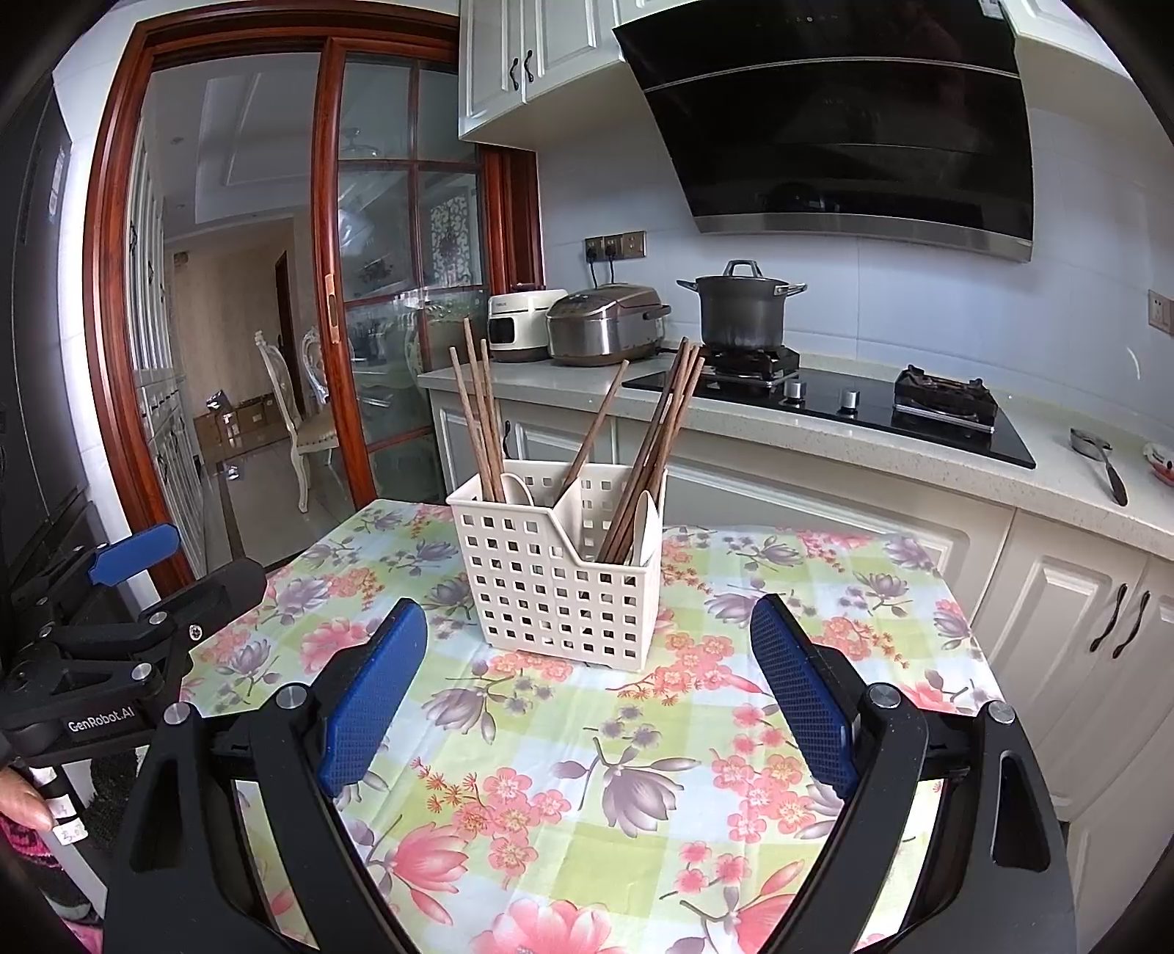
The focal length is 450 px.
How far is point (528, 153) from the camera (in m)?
1.427
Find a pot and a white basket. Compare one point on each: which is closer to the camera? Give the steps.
Pot: at (739, 306), depth ≈ 84.8 cm
White basket: at (540, 588), depth ≈ 33.4 cm
Comparison: 33.4 < 84.8
Answer: white basket
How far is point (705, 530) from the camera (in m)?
0.551
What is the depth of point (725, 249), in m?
1.149
